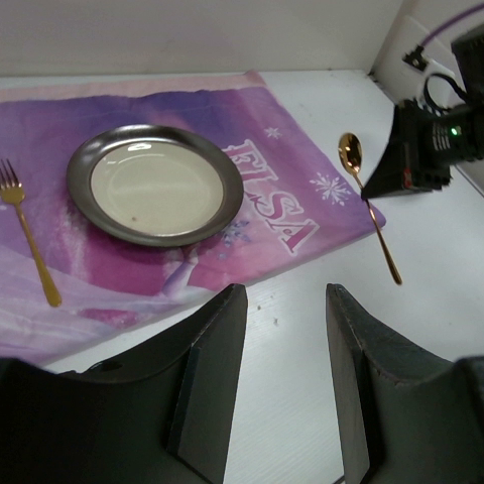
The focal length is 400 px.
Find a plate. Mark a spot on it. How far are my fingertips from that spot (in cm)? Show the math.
Where the fingertips would meet: pixel (283, 290), depth ≈ 14.9 cm
Plate: pixel (156, 186), depth ≈ 54.1 cm
Ahead = object depth - fingertip depth = 54.1 - 14.9 = 39.2 cm
Right of the fingertips ≈ -19.0 cm
Down from the fingertips ≈ -10.1 cm
Total distance = sqrt(ahead^2 + right^2 + down^2) = sqrt(39.2^2 + (-19.0)^2 + (-10.1)^2) = 44.7 cm
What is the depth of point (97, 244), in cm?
46.2
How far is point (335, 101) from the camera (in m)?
0.849
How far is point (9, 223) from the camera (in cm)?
44.3
